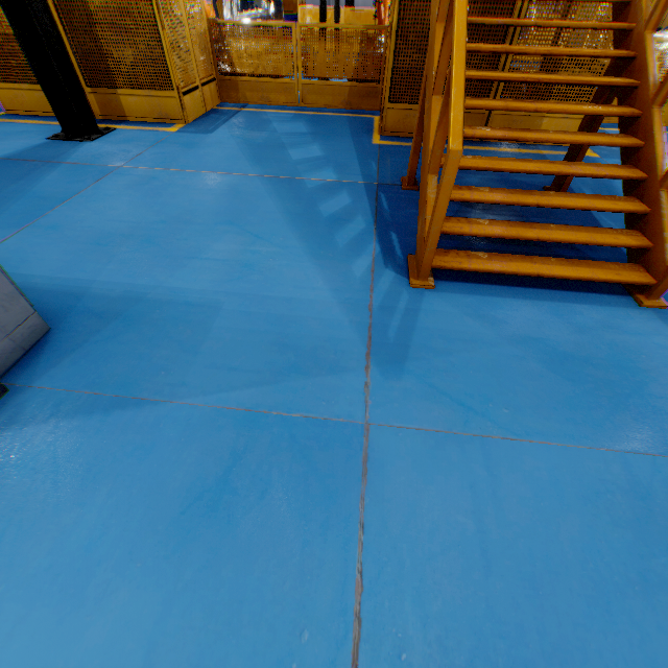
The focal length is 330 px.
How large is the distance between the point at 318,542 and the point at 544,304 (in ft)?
9.15

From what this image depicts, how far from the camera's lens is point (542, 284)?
3.30 meters

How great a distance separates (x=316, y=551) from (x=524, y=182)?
5.74m

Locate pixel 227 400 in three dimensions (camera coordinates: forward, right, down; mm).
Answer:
(2285, -732, 453)

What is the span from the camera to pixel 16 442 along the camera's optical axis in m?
2.04

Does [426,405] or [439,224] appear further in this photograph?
[439,224]

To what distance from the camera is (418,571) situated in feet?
5.35

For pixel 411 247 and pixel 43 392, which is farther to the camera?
pixel 411 247

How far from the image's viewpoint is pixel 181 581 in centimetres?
158

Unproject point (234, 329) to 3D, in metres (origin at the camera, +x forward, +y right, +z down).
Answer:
(2.77, -0.83, -0.04)

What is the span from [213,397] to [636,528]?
2.57 meters

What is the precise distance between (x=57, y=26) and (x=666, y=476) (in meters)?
10.3

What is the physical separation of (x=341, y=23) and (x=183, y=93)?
512 inches

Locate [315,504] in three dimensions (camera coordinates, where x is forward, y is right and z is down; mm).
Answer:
(1832, -100, 936)

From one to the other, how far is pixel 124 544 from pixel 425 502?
1.57 meters

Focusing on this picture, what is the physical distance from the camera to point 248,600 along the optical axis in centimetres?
154

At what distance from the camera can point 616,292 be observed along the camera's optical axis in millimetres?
3232

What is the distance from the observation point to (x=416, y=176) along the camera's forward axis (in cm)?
519

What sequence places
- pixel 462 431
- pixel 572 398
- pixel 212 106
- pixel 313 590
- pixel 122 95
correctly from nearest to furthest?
pixel 313 590 < pixel 462 431 < pixel 572 398 < pixel 122 95 < pixel 212 106

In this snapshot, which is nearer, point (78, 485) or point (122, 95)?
point (78, 485)

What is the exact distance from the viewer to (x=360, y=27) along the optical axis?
7.09 metres

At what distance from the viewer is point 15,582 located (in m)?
1.56

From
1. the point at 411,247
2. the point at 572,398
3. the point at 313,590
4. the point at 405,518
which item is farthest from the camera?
the point at 411,247
